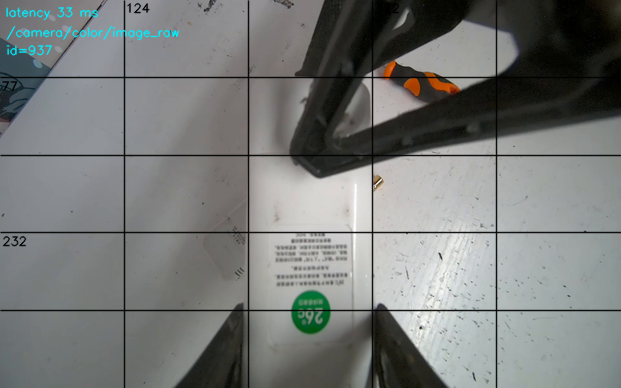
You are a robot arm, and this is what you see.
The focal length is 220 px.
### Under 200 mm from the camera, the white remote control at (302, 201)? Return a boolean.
True

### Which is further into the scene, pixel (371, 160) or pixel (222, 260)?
Pixel (222, 260).

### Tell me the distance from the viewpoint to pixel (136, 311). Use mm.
Around 222 mm.

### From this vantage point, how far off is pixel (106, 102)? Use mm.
Around 274 mm.

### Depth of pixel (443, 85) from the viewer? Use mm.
Around 219 mm.

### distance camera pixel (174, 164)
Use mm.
Around 251 mm.

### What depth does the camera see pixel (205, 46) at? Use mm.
Around 279 mm.

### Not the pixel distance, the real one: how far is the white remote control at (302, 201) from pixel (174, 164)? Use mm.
Around 225 mm.

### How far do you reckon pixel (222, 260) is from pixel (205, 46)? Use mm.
Around 249 mm.

